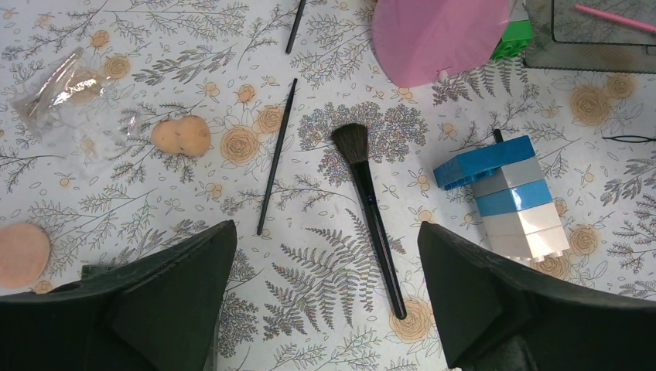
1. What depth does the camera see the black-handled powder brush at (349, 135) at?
322 millimeters.
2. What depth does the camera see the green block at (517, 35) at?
323 millimeters.
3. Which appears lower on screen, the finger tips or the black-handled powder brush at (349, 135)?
The finger tips.
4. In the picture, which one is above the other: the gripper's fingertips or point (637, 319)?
The gripper's fingertips.
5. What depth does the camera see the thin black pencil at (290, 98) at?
344 millimeters.
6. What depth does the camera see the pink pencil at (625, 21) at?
353 millimeters.
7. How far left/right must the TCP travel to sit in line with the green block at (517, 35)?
Right by 187 millimeters.
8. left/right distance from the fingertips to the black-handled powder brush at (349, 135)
Right by 21 millimeters.
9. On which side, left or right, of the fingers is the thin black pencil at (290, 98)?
Left.
